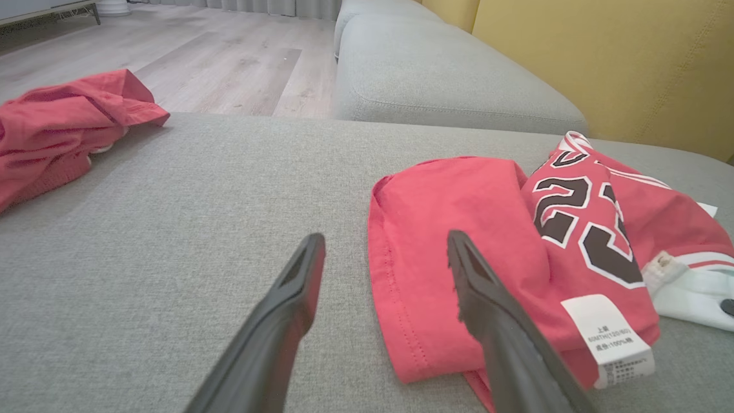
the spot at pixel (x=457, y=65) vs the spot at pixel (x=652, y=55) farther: the spot at pixel (x=457, y=65)
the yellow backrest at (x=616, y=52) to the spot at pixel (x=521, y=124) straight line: 11 inches
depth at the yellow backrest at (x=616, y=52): 26 inches
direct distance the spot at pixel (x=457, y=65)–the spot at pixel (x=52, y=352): 33 inches
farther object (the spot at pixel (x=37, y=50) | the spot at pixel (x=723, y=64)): the spot at pixel (x=37, y=50)
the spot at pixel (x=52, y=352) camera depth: 6 inches
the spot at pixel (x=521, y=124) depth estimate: 26 inches
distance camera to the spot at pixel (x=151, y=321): 7 inches
